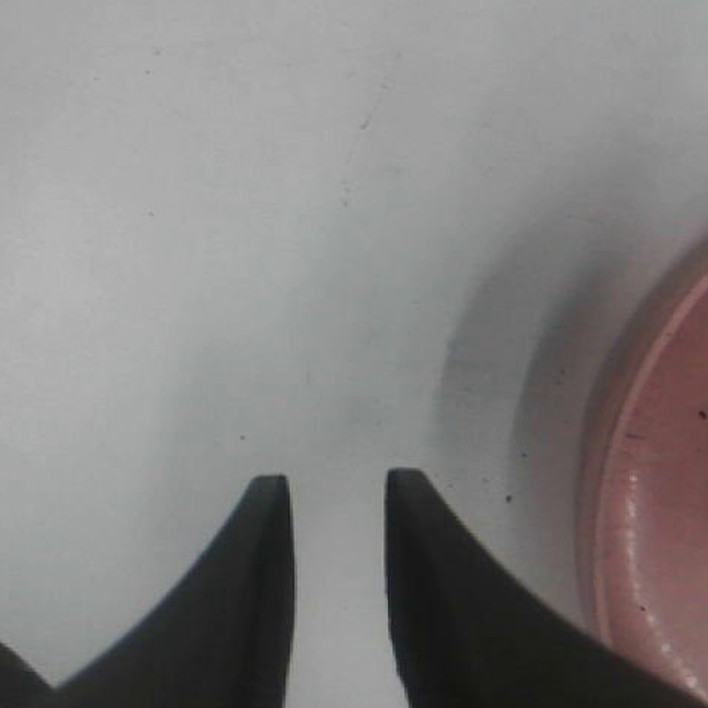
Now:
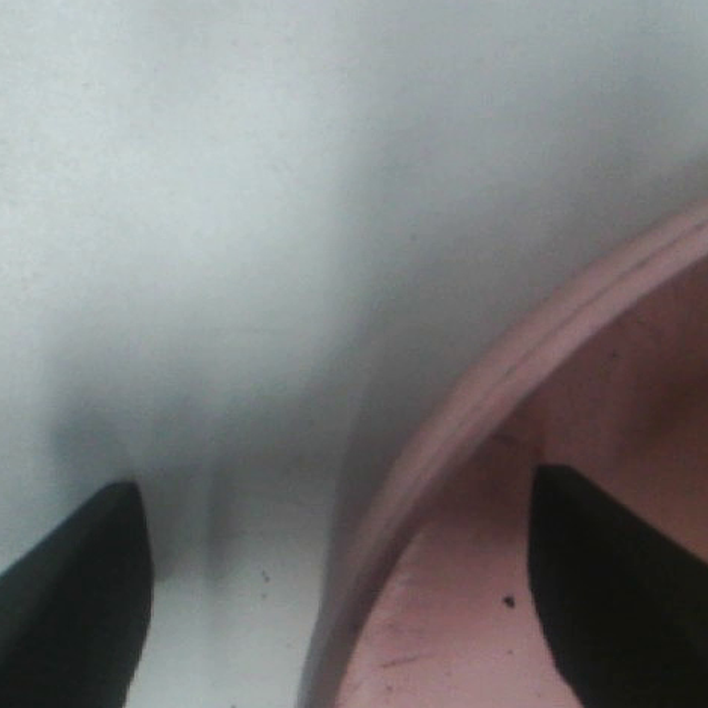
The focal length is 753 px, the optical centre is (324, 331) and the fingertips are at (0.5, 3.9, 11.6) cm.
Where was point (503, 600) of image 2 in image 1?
[698, 413]
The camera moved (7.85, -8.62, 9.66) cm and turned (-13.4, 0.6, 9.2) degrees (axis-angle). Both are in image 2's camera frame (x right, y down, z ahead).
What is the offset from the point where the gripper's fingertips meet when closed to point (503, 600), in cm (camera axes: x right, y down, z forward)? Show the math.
In image 1: (698, 413)
Lens distortion: small
With the camera's turn undone = (698, 413) rotated by (13.4, -0.6, -9.2) degrees = (686, 176)
Disparity in y = 176 - 600 = -424 px
Pixels from centre = 176 - 331 = -155 px
Depth = (focal length * move down - pixels from centre * move ahead) / disparity = (753 * (-8.62) - (-155) * 9.66) / (-424) = (-6490.86 - (-1497.3)) / (-424) = -4993.56 / (-424) = 11.8 cm
Right of the camera = (x - centre x) * depth / focal length = (503 - 324) * 11.8 / 753 = 2.8 cm
Down from the camera = (y - centre y) * depth / focal length = (600 - 331) * 11.8 / 753 = 4.2 cm
From the fingertips = (right, down, depth) - fingertips = (2.8, 4.2, 11.8) - (0.5, 3.9, 11.6) = (2.3, 0.3, 0.2) cm
Between the fingers? maybe
